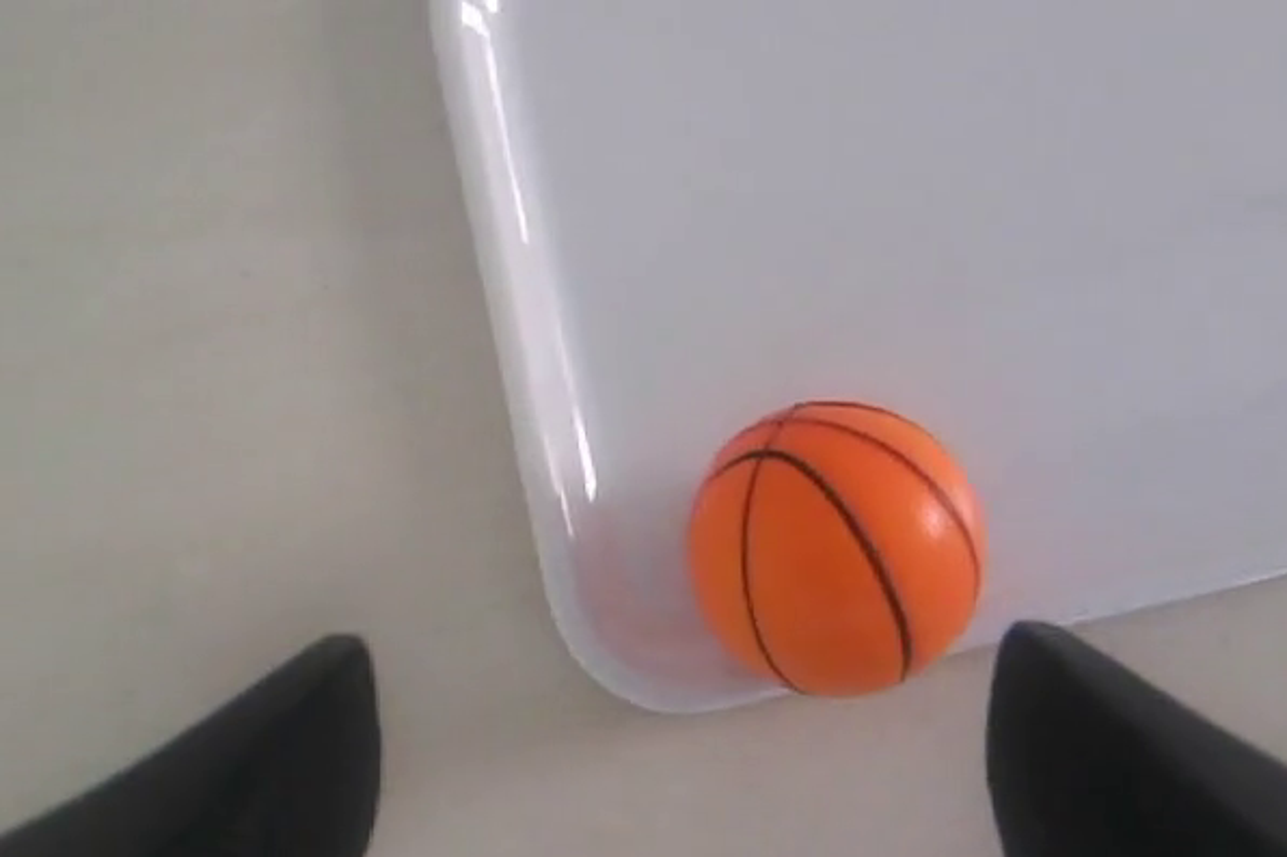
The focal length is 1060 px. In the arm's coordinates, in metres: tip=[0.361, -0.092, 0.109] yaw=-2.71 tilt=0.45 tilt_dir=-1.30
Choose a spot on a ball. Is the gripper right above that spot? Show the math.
Ball: pixel (836, 527)
Spot straight below the gripper: (652, 654)
Error right in the picture ≈ 0.030 m
Error up in the picture ≈ 0.028 m
Picture right, in the arm's axes = (cos(yaw), sin(yaw)) = (cos(-2.71), sin(-2.71)) = (-0.908, -0.418)
Picture up, in the arm's axes = (-sin(yaw), cos(yaw)) = (0.418, -0.908)
Move = error right × picture right + error up × picture up = 0.030 × (-0.908, -0.418) + 0.028 × (0.418, -0.908) = (-0.016, -0.038) m
Target = tip + move = (0.361, -0.092) + (-0.016, -0.038) = (0.345, -0.130) m
Distance to move = √((-0.016)² + (-0.038)²) = 0.041 m
Lined up (within 0.02 m)? 0.041 ≥ 0.02, so no
